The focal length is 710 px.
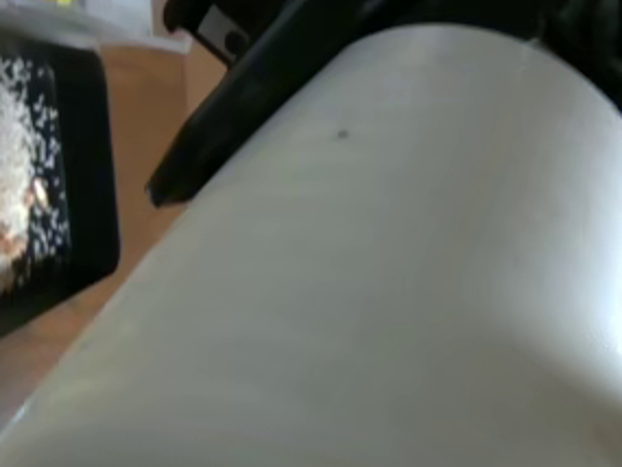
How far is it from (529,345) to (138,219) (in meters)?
0.776

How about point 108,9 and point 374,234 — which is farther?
point 108,9

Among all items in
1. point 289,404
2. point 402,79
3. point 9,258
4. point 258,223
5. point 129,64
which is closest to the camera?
point 289,404

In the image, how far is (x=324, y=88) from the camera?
102mm

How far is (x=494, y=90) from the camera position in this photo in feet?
0.315

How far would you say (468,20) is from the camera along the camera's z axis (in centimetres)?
13.1

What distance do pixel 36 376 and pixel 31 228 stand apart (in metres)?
0.120

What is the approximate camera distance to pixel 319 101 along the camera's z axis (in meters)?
0.098

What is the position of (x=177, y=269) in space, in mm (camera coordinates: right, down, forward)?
(-13, 4, 71)

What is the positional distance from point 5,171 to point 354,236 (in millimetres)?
513

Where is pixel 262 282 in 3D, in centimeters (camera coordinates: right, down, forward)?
(-0.4, 0.5, 6.6)

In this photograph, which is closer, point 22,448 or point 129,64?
point 22,448

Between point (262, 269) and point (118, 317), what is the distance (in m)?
0.014

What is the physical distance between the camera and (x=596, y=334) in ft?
0.249

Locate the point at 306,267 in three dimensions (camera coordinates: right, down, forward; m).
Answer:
(0.000, 0.003, 0.067)

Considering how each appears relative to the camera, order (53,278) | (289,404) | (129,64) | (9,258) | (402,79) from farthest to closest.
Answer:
(129,64)
(53,278)
(9,258)
(402,79)
(289,404)

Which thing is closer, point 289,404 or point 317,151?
point 289,404

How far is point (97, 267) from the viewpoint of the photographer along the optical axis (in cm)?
64.5

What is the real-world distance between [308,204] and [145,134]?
784mm

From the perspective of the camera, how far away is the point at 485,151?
8.6 centimetres

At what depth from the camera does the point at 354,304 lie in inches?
2.49

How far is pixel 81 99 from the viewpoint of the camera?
2.060 feet
